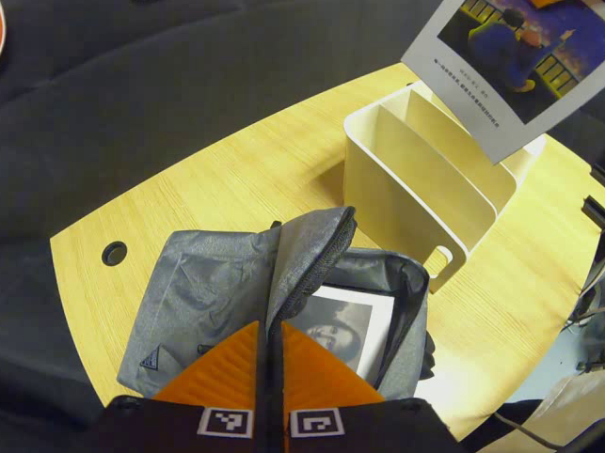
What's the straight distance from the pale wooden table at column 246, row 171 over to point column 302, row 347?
51.3 cm
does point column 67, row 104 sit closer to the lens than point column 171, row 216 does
yes
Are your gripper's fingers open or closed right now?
Your gripper's fingers are closed, or very nearly so.
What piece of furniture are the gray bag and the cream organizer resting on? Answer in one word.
Table
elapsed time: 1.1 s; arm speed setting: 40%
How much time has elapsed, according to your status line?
1.1 s
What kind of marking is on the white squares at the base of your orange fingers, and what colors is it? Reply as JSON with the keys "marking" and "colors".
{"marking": "square fiducial tag pattern", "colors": ["black", "white"]}
